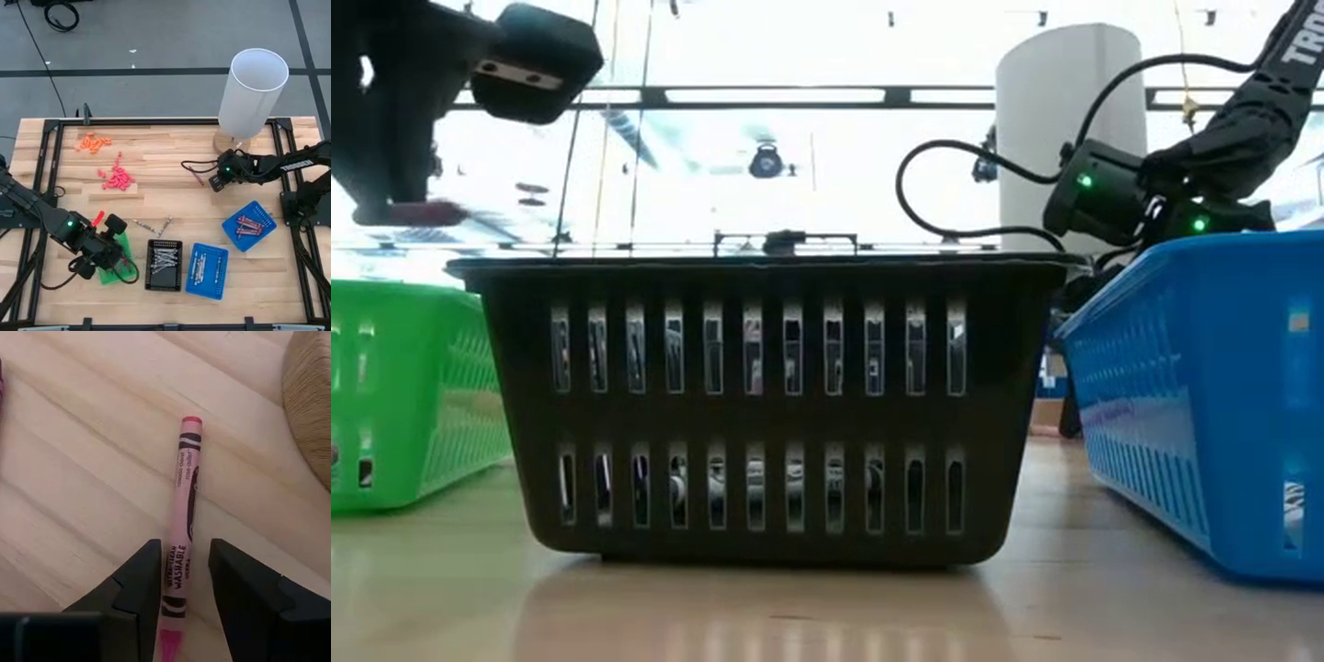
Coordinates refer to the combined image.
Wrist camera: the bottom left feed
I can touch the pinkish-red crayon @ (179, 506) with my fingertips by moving 0.4cm to the left, 1.7cm up and 0.1cm forward.
